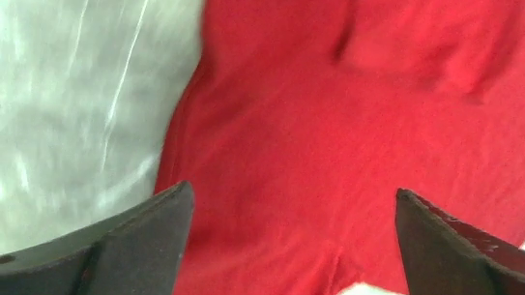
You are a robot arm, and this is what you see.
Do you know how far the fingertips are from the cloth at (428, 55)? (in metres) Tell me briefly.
Right now, the cloth is 0.191m from the gripper tips.
